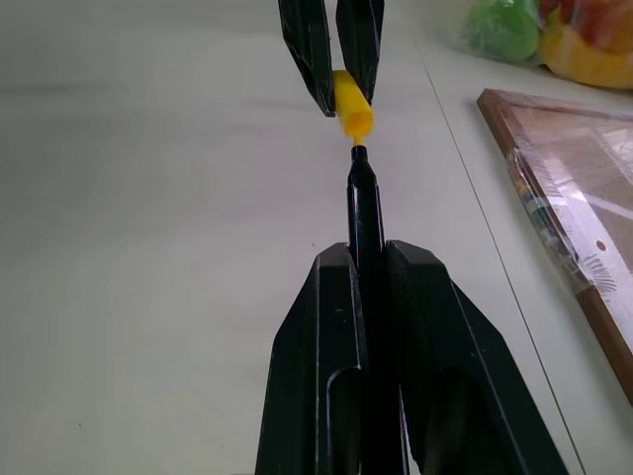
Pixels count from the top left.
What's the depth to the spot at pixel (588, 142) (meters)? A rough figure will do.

0.39 m

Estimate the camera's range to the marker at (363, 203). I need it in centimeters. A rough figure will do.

10 cm

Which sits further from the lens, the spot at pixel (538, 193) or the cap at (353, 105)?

The spot at pixel (538, 193)

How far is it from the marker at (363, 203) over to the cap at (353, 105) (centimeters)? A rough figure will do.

5 cm

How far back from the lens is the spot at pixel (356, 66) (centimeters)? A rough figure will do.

15 cm

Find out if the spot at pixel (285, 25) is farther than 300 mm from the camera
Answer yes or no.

No

